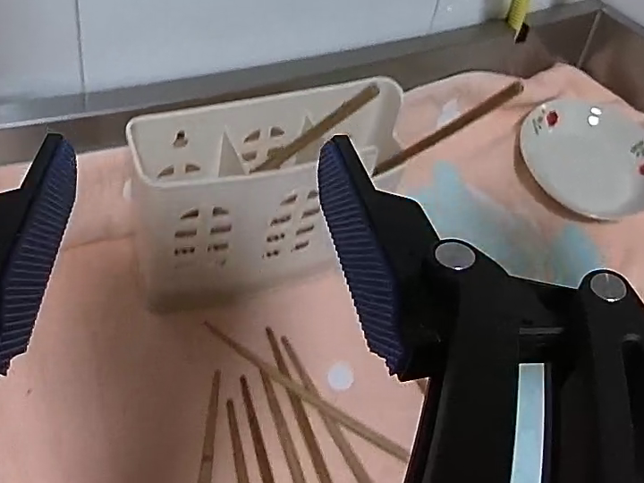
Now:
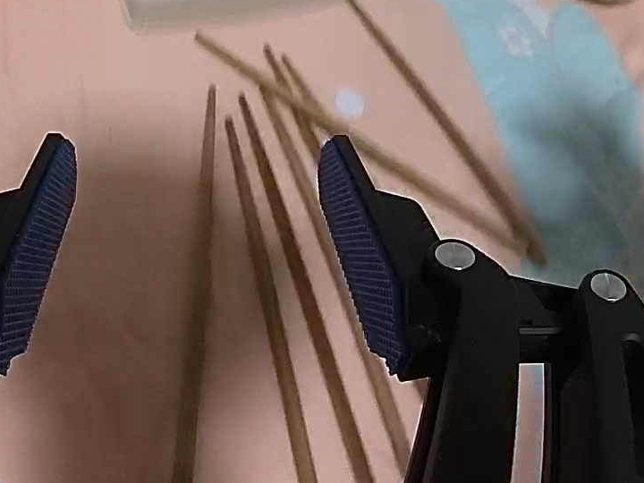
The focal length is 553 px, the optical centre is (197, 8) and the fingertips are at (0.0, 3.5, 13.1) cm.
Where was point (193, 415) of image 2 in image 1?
out of view
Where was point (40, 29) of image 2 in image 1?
[64, 305]
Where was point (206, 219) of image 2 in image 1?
out of view
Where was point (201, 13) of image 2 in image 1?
[210, 297]
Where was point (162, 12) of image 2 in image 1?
[174, 297]
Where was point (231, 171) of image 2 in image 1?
[230, 451]
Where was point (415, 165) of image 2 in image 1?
[395, 438]
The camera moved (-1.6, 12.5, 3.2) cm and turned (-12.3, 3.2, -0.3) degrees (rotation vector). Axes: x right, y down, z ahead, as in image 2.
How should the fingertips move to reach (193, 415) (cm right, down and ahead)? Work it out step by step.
Same point in image 1: out of view, so can't triangulate
Estimated depth ~ 18.4 cm
Right of the camera ~ -0.1 cm
Down from the camera ~ 17.0 cm
Offset = (right, down, depth) - fingertips = (-0.1, 17.0, 18.4) - (0.0, 3.5, 13.1) = (-0.1, 13.5, 5.3) cm
Between the fingers? no
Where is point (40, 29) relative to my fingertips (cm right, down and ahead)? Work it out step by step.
Same point in image 1: (64, 305)
Lens distortion: too large to triangulate
Estimated depth ~ 35.4 cm
Right of the camera ~ -10.3 cm
Down from the camera ~ 1.4 cm
Offset = (right, down, depth) - fingertips = (-10.3, 1.4, 35.4) - (0.0, 3.5, 13.1) = (-10.3, -2.1, 22.3) cm
Between the fingers? no
